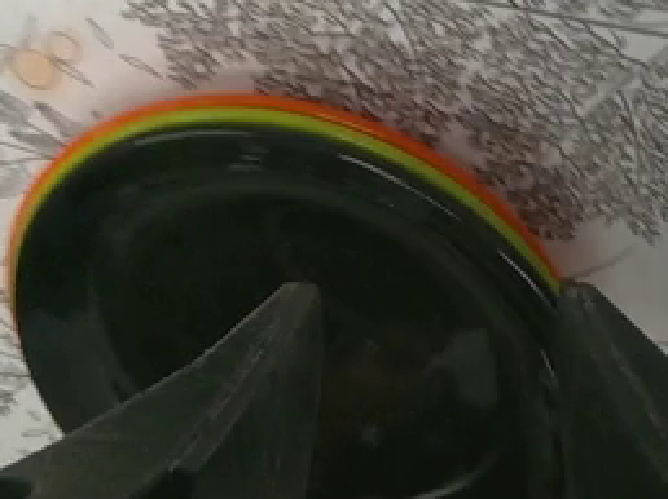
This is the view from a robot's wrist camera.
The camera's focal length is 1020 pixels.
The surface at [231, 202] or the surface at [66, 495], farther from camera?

the surface at [231, 202]

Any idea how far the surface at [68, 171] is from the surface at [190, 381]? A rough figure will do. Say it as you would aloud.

fourteen centimetres

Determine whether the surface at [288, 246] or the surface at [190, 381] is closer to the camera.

the surface at [190, 381]

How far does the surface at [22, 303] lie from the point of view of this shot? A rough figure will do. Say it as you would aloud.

twenty-six centimetres

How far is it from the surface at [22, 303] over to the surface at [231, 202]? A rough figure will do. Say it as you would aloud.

seven centimetres

